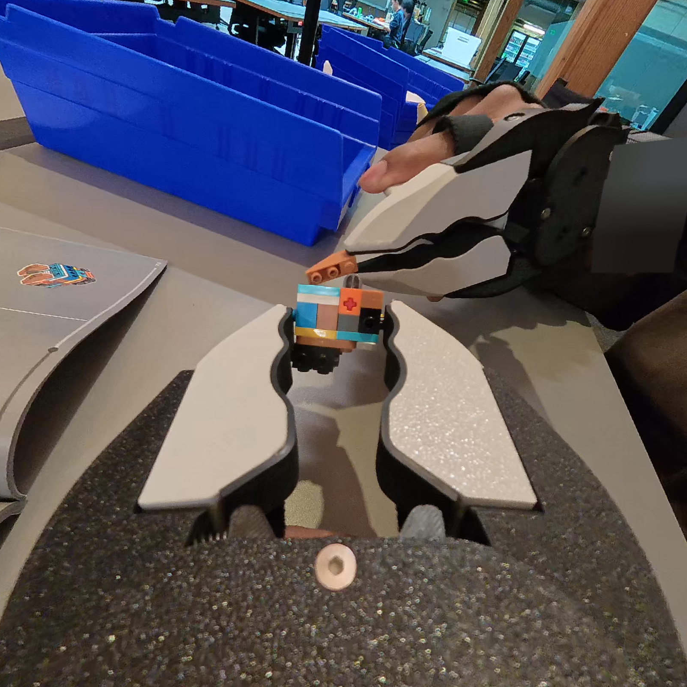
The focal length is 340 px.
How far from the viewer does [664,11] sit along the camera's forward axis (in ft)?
11.660

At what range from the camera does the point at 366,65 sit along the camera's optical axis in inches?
27.09

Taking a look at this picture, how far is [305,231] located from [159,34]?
1.063 feet

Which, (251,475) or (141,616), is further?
(251,475)

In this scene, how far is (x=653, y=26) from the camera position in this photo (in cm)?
362.4

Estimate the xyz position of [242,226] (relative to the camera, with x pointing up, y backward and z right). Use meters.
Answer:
(0.107, -0.308, -0.092)

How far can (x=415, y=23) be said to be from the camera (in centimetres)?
464.4

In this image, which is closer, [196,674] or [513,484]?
[196,674]

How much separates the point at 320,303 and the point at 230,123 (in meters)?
0.206

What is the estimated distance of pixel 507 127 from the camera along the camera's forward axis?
0.472 ft

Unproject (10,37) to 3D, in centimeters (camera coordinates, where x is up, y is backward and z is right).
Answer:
(22.3, -23.8, -24.3)

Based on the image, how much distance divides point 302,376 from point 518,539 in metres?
0.166

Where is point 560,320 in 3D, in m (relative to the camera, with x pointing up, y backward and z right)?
(0.025, -0.356, 0.222)

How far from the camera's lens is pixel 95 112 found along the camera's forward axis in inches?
10.48

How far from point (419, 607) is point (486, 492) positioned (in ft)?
0.083

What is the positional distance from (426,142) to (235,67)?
36.0 cm

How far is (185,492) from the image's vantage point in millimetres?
64

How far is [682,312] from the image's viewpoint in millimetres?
267

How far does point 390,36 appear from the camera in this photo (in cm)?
449.2

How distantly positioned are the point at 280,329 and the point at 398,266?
79 millimetres
